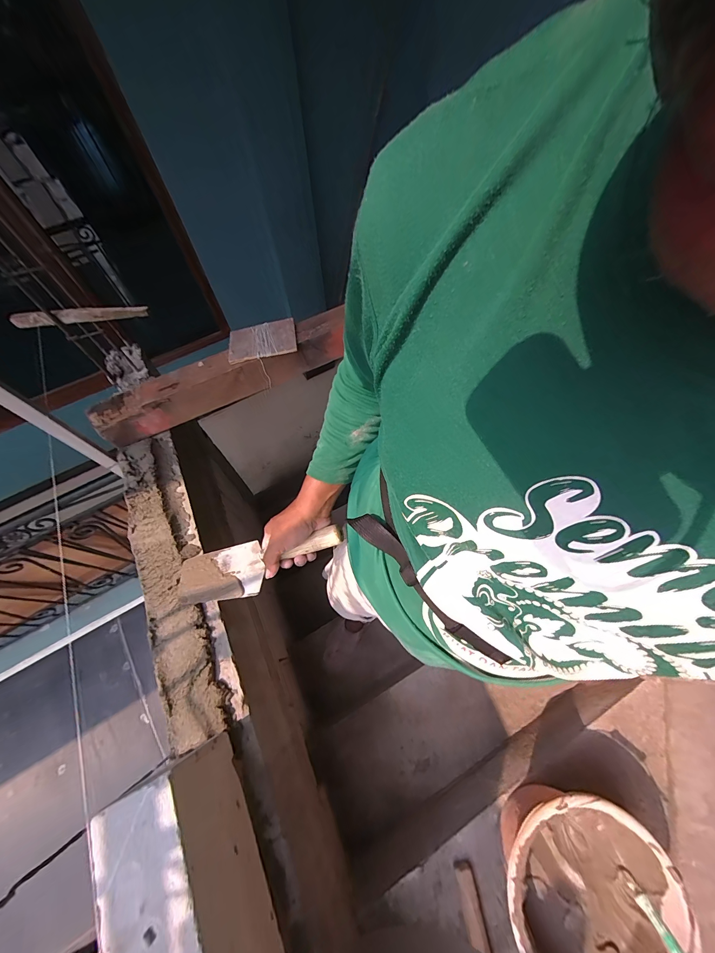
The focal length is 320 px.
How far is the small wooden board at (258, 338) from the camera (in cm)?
86.8
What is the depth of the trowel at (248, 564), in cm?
53.1
